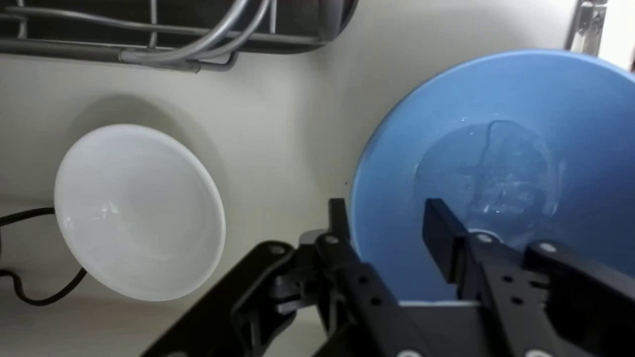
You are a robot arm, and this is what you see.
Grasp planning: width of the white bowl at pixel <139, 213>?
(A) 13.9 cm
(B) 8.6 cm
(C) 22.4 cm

(A) 13.9 cm

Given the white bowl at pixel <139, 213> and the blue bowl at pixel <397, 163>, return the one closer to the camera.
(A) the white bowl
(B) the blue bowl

(B) the blue bowl

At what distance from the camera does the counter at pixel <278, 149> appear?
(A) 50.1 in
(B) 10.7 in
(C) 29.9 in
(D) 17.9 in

(B) 10.7 in

